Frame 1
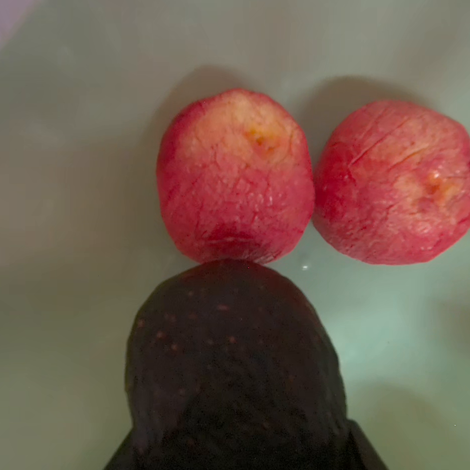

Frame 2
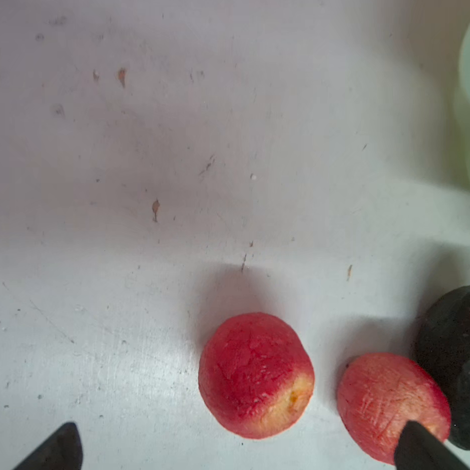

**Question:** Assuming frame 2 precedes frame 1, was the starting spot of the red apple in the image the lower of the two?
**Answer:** Yes

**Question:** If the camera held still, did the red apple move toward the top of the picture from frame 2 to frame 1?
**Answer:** Yes

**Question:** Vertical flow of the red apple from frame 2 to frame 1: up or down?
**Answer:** Up

